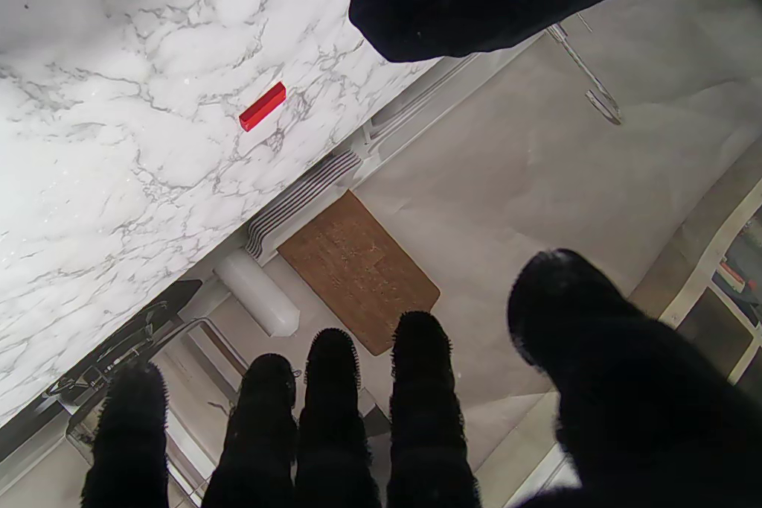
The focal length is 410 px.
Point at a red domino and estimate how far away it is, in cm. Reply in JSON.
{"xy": [273, 97], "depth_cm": 31.9}
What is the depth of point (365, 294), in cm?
68.7
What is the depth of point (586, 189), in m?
0.760
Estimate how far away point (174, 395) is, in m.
0.633
